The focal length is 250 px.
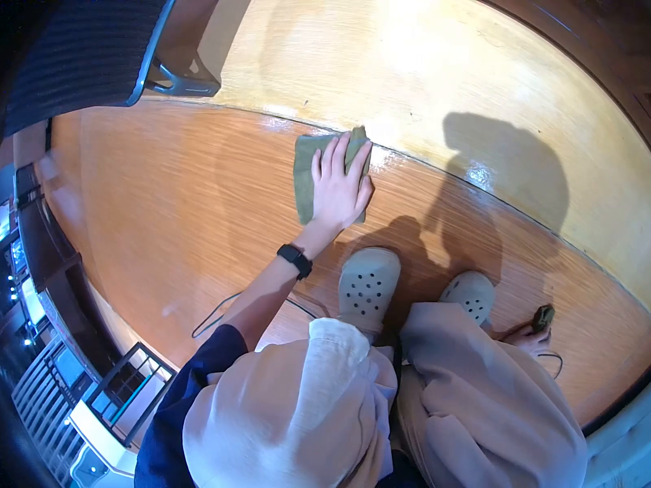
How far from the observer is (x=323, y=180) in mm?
385

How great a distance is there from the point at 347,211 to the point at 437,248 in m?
0.169

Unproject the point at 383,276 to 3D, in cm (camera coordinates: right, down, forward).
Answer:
(9.5, 5.4, 40.5)

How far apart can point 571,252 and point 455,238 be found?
0.905 feet

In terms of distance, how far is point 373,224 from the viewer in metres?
0.426

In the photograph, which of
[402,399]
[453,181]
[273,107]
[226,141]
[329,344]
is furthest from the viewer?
[226,141]

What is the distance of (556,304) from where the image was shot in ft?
1.198

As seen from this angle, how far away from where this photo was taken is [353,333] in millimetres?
160

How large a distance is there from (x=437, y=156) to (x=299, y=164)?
22.5cm

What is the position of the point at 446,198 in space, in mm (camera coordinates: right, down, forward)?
(194, -75, 367)

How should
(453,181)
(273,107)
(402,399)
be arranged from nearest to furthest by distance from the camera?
1. (402,399)
2. (453,181)
3. (273,107)

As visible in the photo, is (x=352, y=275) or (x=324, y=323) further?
(x=352, y=275)

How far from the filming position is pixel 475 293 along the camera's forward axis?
1.207 feet

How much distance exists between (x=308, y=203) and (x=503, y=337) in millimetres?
503

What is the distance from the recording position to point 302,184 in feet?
1.384

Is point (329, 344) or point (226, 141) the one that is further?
point (226, 141)

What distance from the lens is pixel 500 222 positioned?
0.350 metres

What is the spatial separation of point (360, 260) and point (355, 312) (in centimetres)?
9.2

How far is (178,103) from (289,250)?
45.8 cm

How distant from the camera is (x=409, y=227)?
40.6cm

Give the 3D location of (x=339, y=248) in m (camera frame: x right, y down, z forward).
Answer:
(0.026, 0.008, 0.466)

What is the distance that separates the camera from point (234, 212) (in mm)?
505

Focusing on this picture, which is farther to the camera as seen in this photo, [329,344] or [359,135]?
[359,135]
